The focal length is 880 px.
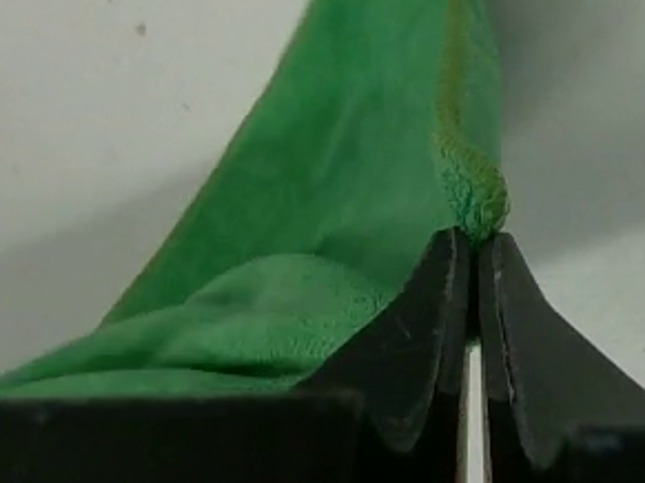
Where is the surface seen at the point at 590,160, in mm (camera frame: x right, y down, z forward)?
(112, -33, 355)

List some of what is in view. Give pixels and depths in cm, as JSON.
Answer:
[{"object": "green towel", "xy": [355, 158], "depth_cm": 32.4}]

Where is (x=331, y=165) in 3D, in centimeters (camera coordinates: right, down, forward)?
(0.4, -2.9, 33.3)

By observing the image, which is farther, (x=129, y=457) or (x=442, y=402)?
(x=442, y=402)

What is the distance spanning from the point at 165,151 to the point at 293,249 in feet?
0.522

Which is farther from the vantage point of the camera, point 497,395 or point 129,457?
point 497,395

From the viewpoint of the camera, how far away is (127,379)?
1.028 ft

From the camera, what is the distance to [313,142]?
1.110 ft

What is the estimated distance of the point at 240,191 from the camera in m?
0.360

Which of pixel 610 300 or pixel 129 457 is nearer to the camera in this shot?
pixel 129 457

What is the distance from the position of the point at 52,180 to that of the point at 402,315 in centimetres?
45.6

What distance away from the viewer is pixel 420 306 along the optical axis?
0.108 meters

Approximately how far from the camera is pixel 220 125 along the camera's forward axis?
1.495 ft

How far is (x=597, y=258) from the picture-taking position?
0.363 m

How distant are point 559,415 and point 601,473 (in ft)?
0.140

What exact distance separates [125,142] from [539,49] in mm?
240

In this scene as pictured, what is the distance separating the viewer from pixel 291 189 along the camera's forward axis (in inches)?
13.59

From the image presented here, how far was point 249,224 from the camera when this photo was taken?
14.16 inches
